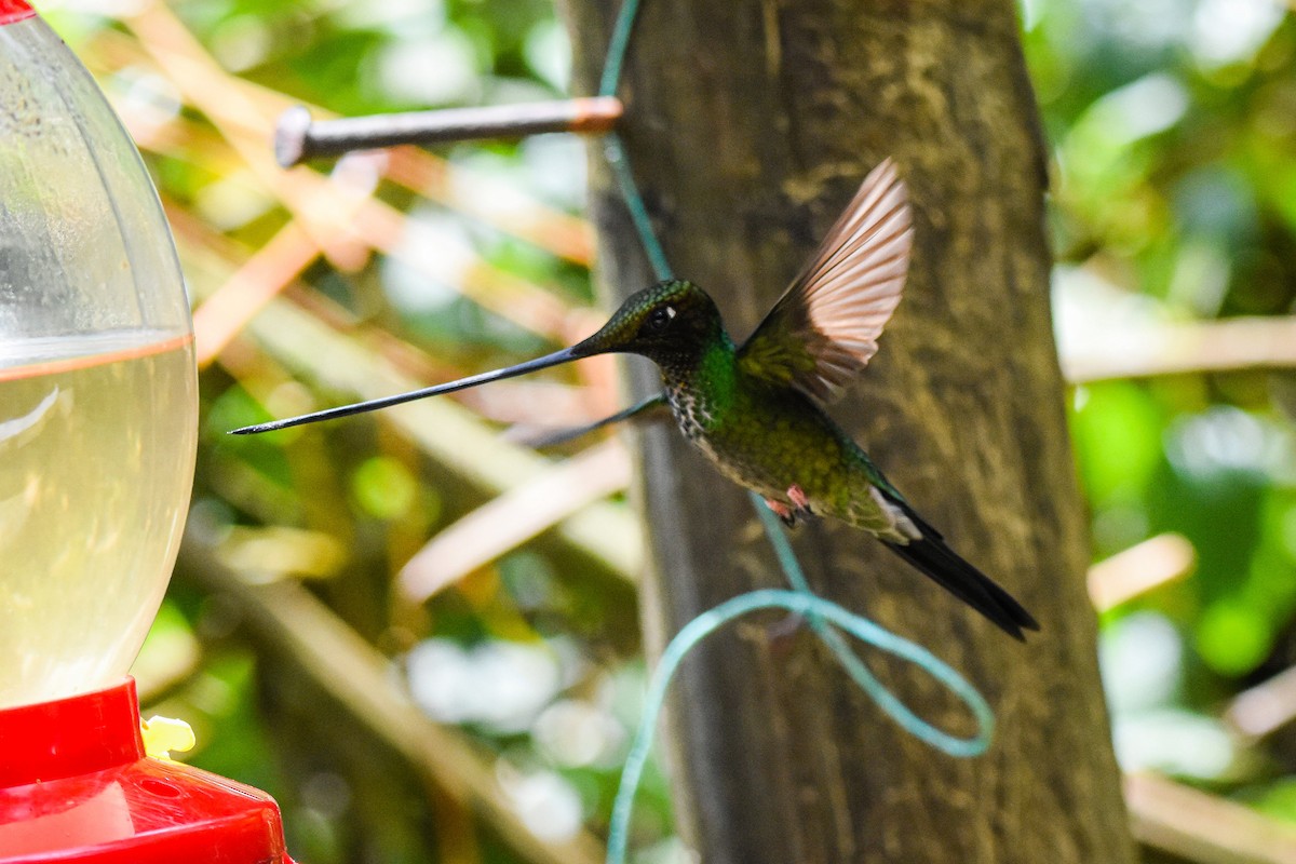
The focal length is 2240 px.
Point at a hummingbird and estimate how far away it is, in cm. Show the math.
Location: (778, 387)
Edge pixels: (233, 432), (1037, 625)
Apparent size = sqrt((1037 - 233)^2 + (625 - 432)^2) = 827 px
Physical size ≈ 20.5 cm
Distance from the camera = focal length * physical size / apparent size = 2240 * 20.5 / 827 = 55.5 cm
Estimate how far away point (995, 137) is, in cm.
63.2
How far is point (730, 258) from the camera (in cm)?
62.3
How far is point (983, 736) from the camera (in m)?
0.631
